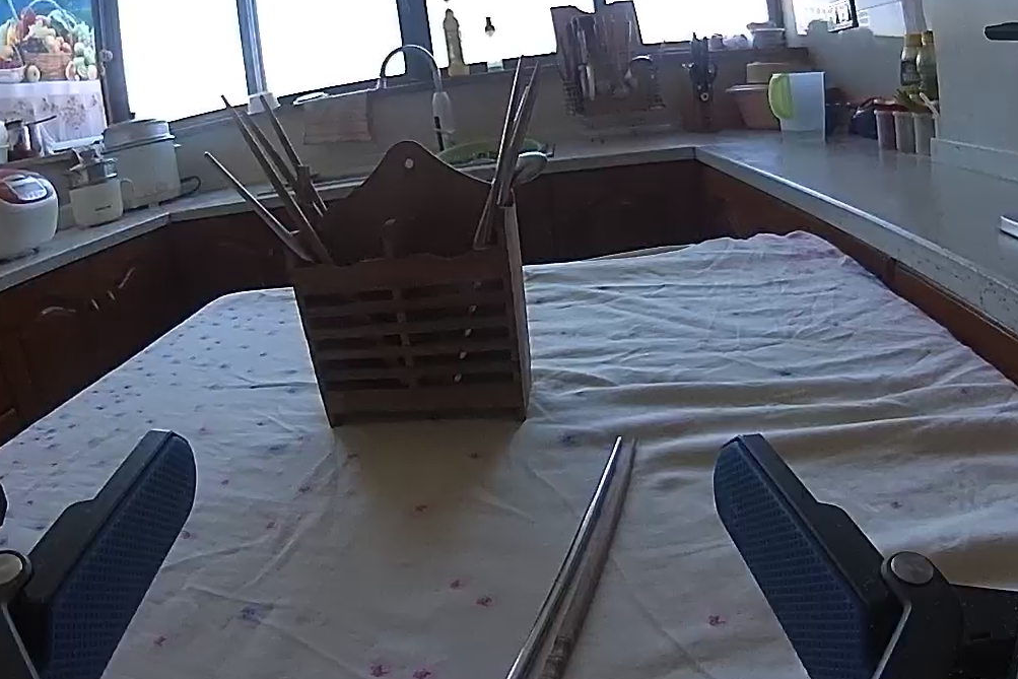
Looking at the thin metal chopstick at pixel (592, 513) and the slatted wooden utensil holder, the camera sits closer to the thin metal chopstick.
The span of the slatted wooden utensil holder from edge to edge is 6 inches.
